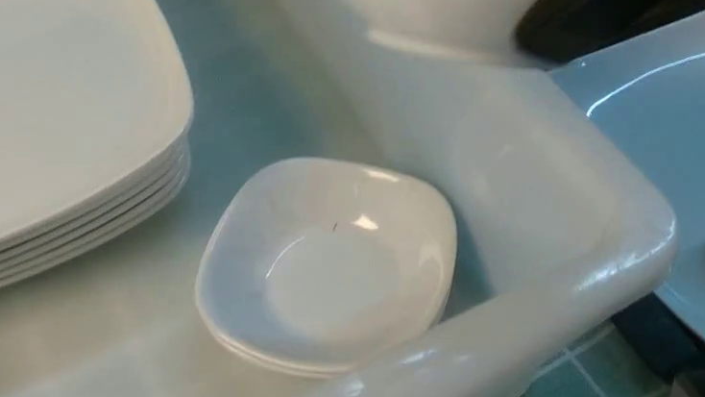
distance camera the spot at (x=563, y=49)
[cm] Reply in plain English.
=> The spot at (x=563, y=49) is at a depth of 23.4cm.
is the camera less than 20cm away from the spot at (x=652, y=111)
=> No
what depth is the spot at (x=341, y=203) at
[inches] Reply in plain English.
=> The distance from the camera to the spot at (x=341, y=203) is 18.7in.
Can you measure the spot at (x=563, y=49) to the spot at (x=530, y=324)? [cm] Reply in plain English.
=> The vector from the spot at (x=563, y=49) to the spot at (x=530, y=324) has a length of 10.2cm.
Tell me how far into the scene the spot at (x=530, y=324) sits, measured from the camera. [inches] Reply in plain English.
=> From the viewpoint of this photo, the spot at (x=530, y=324) is 11.5in away.
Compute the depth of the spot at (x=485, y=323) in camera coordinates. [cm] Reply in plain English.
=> The depth of the spot at (x=485, y=323) is 29.3cm.
